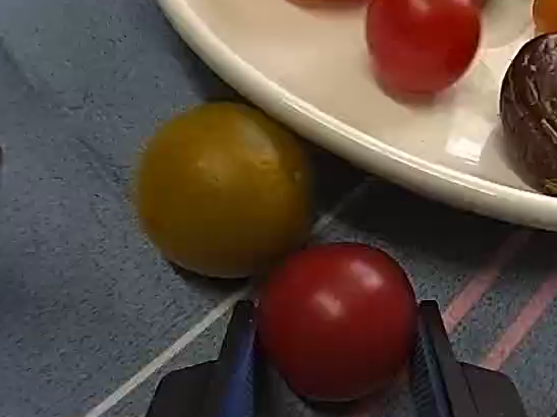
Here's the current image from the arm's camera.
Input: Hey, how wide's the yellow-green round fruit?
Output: 3.9 centimeters.
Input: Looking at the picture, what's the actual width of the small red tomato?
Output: 2.9 centimeters.
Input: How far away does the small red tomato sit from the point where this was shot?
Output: 10.8 centimeters.
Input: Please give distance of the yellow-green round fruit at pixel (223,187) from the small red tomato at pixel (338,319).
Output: 3.3 centimeters.
